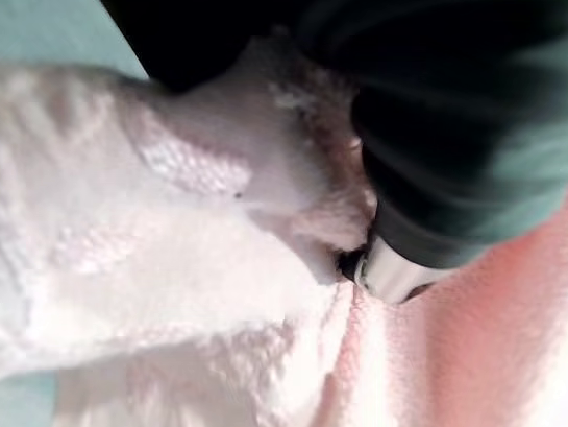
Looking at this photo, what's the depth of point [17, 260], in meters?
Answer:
Roughly 0.110 meters
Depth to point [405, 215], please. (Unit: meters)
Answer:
Roughly 0.073 meters
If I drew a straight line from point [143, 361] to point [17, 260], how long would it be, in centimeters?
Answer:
Roughly 8.3 centimeters
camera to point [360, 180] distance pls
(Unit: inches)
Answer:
Roughly 3.6 inches
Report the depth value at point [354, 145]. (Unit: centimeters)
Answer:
Roughly 8.9 centimeters
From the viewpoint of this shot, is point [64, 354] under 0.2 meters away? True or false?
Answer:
True
